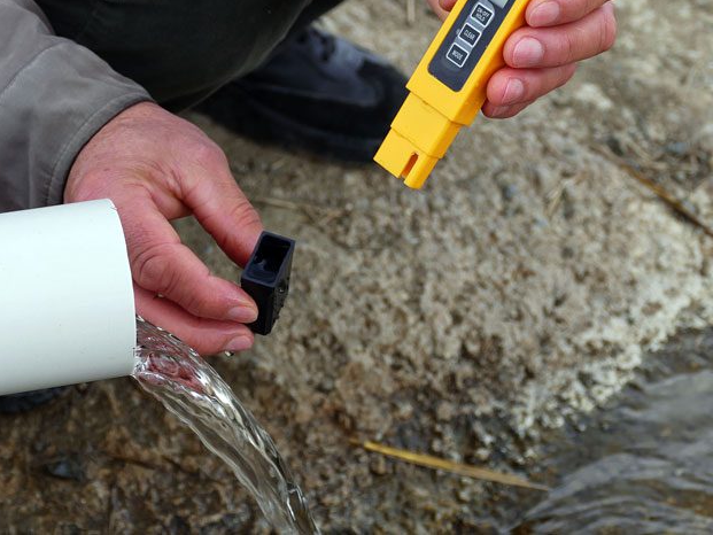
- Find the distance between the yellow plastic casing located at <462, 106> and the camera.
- ~599 mm
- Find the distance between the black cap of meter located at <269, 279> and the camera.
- ~599 mm
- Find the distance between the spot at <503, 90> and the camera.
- ~599 mm
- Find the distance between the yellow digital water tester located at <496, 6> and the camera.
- ~593 mm
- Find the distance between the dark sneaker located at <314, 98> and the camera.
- ~963 mm
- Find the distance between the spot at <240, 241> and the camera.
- ~630 mm
